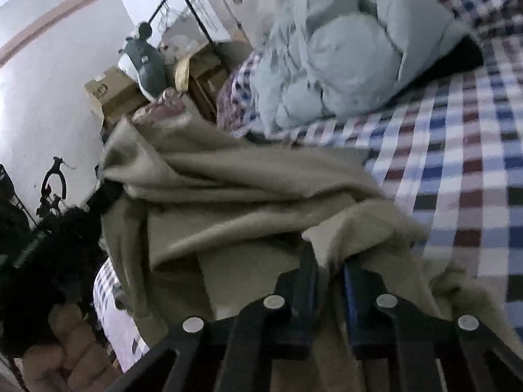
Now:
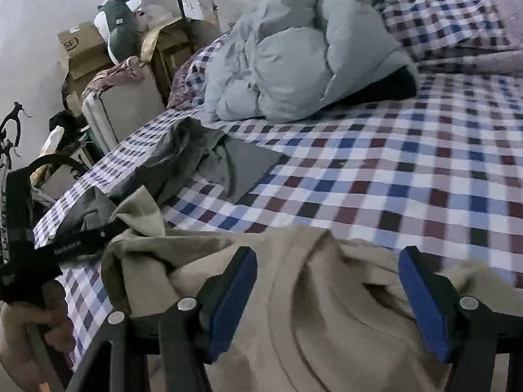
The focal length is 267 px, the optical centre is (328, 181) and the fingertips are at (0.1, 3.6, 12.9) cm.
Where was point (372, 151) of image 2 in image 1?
[469, 127]
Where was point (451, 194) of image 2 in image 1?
out of view
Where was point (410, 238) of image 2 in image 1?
out of view
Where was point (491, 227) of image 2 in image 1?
out of view
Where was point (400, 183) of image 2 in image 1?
[511, 154]
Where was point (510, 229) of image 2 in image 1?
out of view
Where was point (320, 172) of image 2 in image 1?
[420, 159]
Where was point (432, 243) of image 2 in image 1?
out of view
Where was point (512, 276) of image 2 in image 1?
out of view
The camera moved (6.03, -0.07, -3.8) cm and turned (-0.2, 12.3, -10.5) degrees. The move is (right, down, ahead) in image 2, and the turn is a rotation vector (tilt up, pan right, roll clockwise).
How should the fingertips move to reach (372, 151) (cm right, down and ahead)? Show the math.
Same point in image 1: (469, 127)
Lens distortion: too large to triangulate
Estimated depth ≈ 37.8 cm
Right of the camera ≈ 6.4 cm
Down from the camera ≈ -4.3 cm
From the fingertips = (right, down, depth) - fingertips = (6.4, -4.3, 37.8) - (0.1, 3.6, 12.9) = (6.3, -7.9, 24.9) cm
Is that point where the fingertips would close? no
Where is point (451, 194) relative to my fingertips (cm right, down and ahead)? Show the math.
Same point in image 1: out of view, so can't triangulate
Estimated depth ≈ 28.7 cm
Right of the camera ≈ 14.3 cm
Down from the camera ≈ 1.6 cm
From the fingertips = (right, down, depth) - fingertips = (14.3, 1.6, 28.7) - (0.1, 3.6, 12.9) = (14.2, -2.0, 15.8) cm
Is that point where the fingertips would close? no
